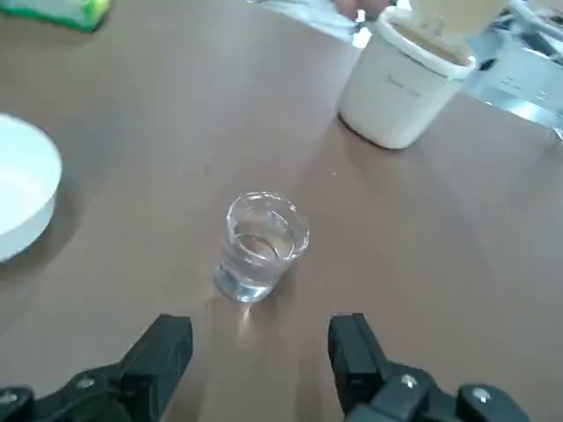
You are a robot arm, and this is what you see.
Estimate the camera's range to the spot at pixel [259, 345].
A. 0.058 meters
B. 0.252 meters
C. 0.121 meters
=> B.
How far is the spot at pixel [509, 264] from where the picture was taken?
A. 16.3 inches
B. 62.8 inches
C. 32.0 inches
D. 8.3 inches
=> A.
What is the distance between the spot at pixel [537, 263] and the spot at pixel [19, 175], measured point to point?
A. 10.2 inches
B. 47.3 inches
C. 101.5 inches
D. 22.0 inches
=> D.
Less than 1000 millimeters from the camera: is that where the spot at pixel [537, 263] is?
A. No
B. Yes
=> B.
